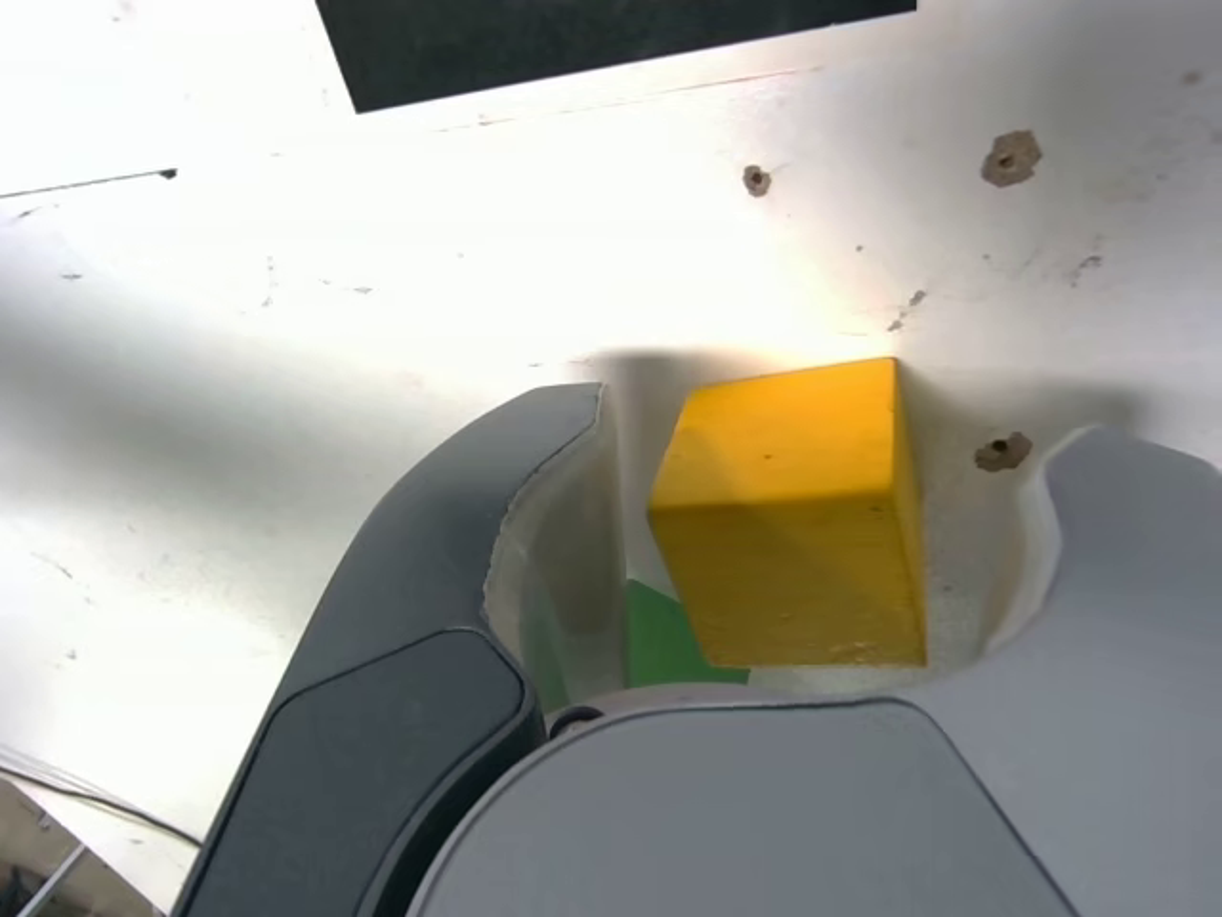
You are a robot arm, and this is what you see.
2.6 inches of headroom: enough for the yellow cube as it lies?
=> Yes
